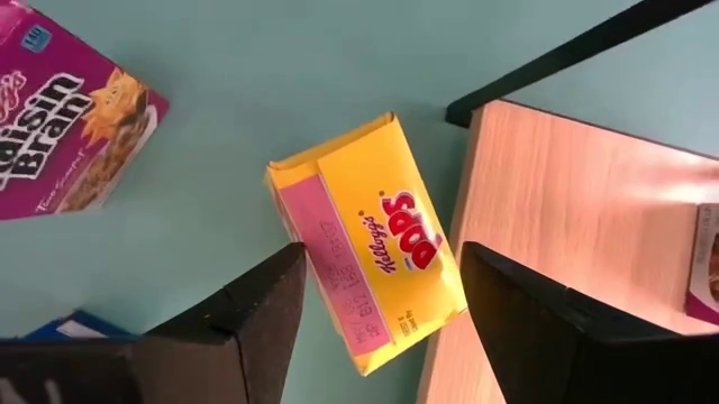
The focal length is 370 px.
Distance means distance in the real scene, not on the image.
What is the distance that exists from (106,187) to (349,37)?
16.0 cm

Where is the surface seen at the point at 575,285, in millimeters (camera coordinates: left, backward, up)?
(-129, -219, -52)

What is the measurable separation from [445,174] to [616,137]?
101mm

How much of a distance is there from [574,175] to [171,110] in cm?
23.3

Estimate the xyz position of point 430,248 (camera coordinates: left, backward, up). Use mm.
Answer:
(-21, -110, -15)

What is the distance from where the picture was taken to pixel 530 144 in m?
0.206

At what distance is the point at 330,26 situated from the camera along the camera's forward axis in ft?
0.721

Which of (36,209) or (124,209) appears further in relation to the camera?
(124,209)

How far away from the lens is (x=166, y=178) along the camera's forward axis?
8.15 inches

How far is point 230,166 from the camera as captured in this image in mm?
213

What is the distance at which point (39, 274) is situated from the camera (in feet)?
0.643

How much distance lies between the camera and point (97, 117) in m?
0.144

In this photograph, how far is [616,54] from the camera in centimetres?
25.9

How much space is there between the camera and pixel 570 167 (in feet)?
0.695

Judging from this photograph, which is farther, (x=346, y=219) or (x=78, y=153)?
(x=78, y=153)

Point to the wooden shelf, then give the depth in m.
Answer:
(584,213), 0.216 m

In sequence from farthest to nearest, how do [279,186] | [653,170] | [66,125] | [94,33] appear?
[653,170], [94,33], [66,125], [279,186]

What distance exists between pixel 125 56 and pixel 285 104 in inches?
3.49
